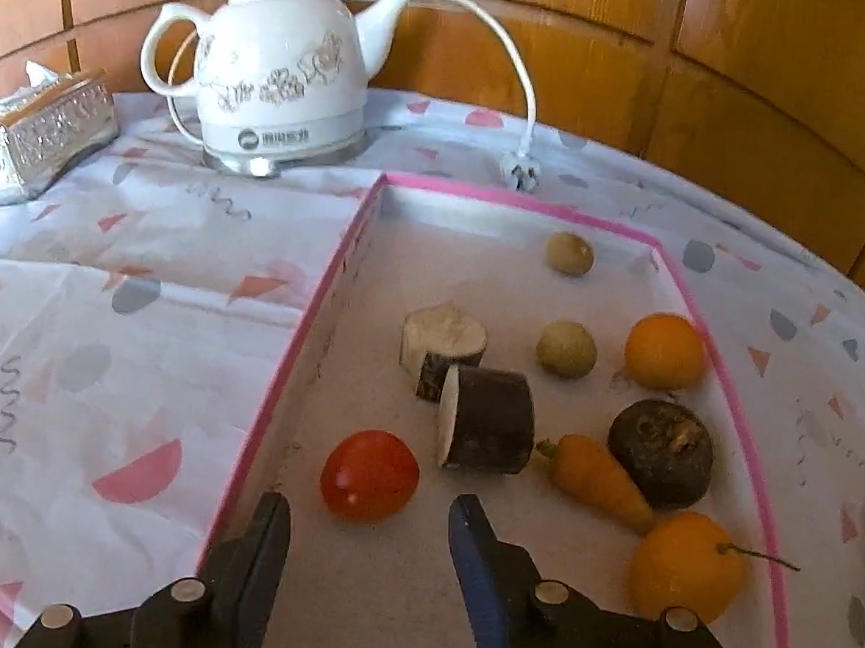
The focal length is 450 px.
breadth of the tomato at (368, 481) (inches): 1.2
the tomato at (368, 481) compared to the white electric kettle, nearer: tomato
